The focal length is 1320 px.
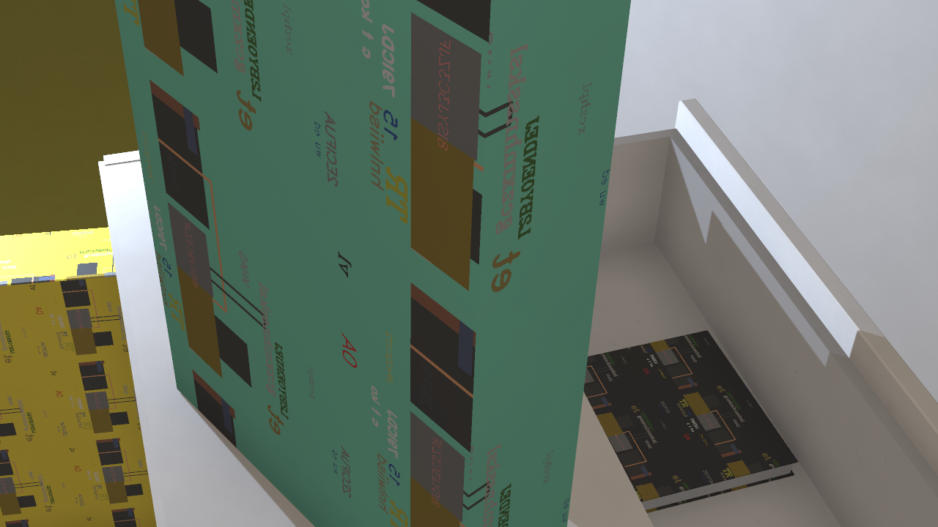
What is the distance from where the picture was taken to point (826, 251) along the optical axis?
114.6 centimetres

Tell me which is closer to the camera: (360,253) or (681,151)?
(360,253)

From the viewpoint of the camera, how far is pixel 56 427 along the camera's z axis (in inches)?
37.43

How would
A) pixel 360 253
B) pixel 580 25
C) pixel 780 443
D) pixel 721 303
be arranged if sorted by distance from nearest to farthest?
pixel 580 25, pixel 360 253, pixel 780 443, pixel 721 303

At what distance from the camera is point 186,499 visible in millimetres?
585

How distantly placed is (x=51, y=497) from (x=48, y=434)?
0.07 metres

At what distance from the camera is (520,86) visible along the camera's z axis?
356mm

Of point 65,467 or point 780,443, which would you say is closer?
point 780,443

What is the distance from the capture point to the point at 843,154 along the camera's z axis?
1087 mm

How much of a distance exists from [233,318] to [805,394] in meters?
0.36

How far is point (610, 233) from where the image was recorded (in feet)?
3.00

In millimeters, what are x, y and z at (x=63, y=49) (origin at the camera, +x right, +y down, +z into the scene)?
(-944, -499, 3062)

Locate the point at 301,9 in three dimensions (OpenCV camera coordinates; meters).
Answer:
(-0.051, -0.078, 0.401)

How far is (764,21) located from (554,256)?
0.73 metres

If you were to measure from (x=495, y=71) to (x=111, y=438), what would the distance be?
0.70 metres

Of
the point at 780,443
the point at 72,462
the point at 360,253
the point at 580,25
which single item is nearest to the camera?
the point at 580,25

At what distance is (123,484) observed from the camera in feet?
3.28

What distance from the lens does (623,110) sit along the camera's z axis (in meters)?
1.26

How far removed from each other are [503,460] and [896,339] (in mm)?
763

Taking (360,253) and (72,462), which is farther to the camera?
(72,462)

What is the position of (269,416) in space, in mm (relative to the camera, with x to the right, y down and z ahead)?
(-85, 65, 561)

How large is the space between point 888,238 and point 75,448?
2.189 feet

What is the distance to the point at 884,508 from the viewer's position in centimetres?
69.2
